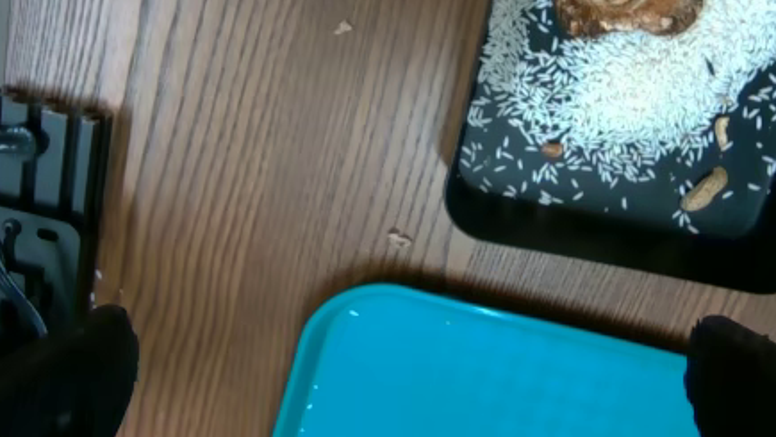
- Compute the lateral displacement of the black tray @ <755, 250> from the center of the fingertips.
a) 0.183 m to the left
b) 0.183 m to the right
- b) 0.183 m to the right
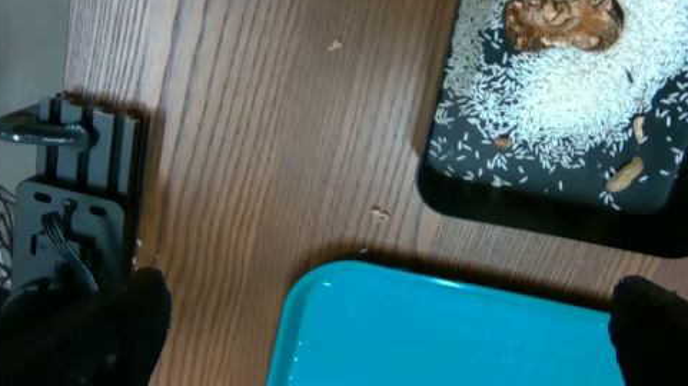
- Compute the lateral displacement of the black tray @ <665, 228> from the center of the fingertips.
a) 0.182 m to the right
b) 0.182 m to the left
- a) 0.182 m to the right
